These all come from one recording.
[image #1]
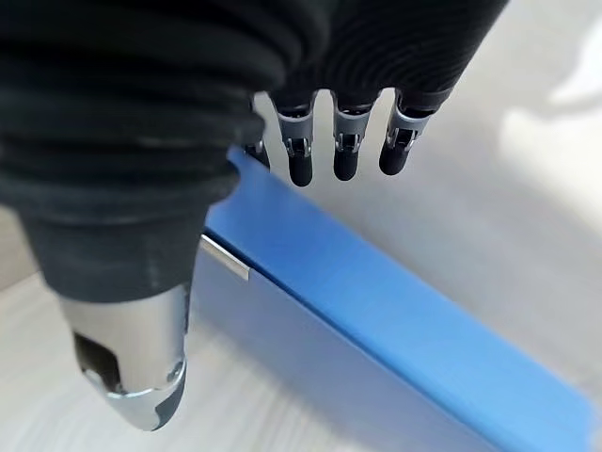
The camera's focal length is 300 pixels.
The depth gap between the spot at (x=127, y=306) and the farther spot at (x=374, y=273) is 2.5 inches.
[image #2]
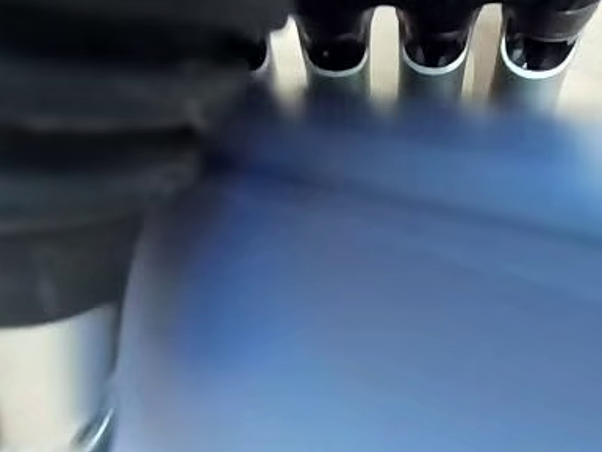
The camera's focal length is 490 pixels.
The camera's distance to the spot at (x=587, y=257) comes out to 3.3 inches.
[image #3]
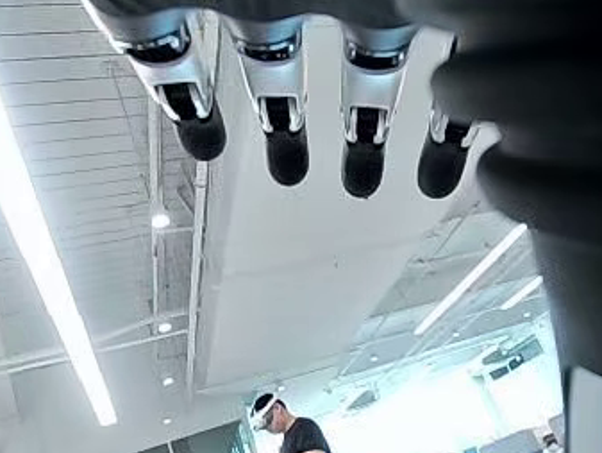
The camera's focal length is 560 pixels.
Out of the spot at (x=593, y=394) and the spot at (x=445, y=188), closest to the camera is the spot at (x=593, y=394).
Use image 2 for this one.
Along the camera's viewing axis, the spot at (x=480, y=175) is 3.5 inches out.
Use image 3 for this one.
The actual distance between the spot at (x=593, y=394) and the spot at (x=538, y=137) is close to 1.2 inches.
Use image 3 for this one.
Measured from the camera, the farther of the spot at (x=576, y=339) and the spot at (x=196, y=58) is the spot at (x=196, y=58).
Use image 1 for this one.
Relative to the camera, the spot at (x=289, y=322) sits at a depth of 5.5 inches.
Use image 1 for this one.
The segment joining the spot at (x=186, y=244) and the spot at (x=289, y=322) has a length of 3.6 inches.
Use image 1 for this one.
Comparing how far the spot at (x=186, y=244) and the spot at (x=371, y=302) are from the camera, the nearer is the spot at (x=186, y=244).
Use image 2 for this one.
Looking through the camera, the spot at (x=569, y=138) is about 3.4 inches away.
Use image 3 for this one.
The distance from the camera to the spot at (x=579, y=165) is 2.2 inches.
